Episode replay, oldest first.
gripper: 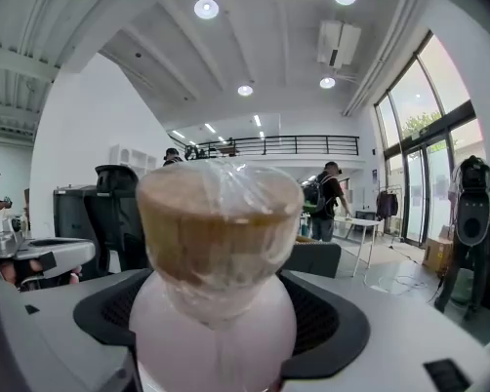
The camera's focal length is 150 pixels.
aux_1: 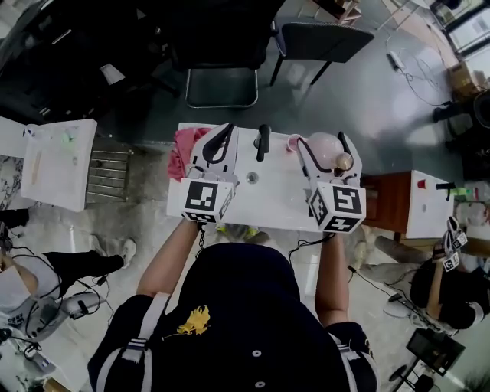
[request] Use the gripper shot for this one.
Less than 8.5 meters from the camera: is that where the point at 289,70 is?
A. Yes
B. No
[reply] A
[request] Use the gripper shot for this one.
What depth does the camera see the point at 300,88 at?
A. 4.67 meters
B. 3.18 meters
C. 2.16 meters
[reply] A
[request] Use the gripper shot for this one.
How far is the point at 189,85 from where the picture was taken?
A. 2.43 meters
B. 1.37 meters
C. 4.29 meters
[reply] C
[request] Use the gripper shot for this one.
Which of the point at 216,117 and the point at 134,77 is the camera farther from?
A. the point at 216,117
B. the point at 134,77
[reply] A
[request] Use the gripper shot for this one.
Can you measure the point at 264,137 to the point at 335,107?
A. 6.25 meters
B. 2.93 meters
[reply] B
